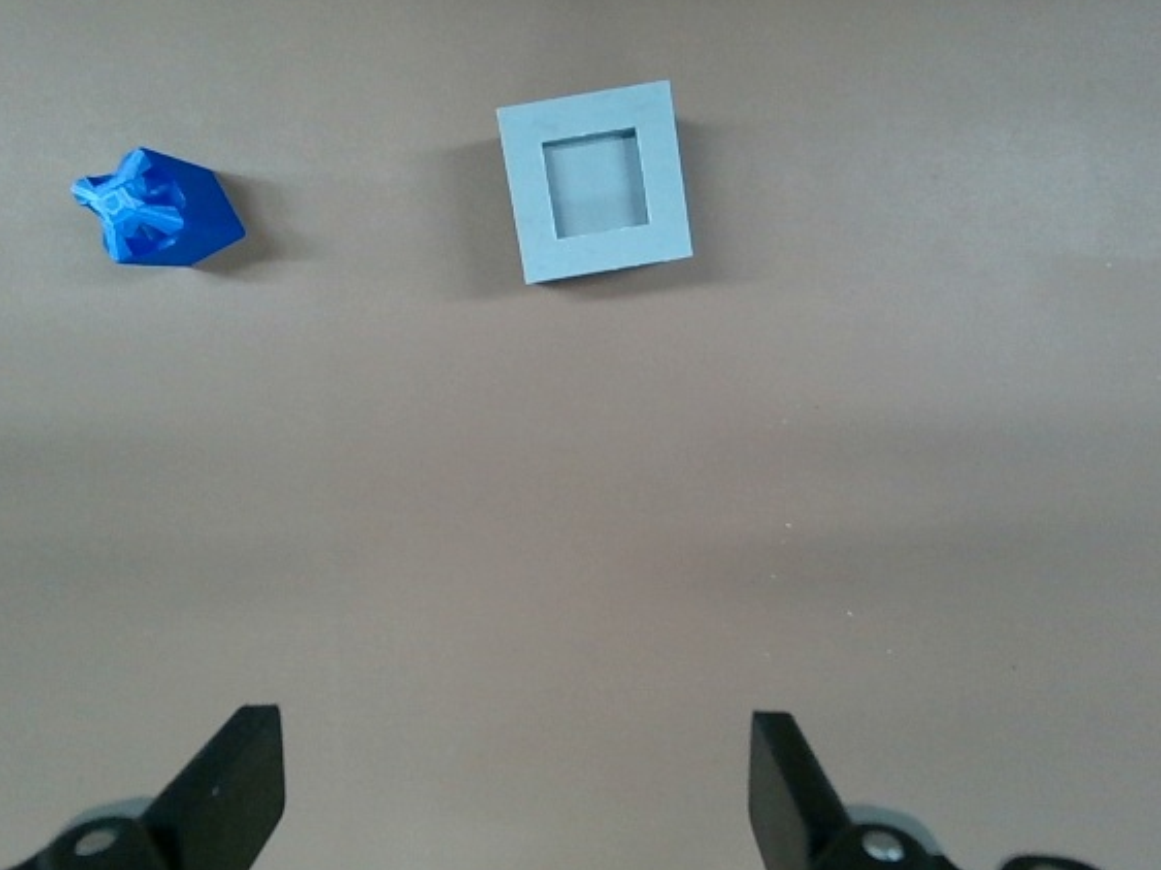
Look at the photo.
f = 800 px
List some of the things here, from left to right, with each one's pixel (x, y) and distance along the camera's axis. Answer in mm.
1. blue plastic block: [159, 209], 407 mm
2. blue plastic block: [596, 184], 417 mm

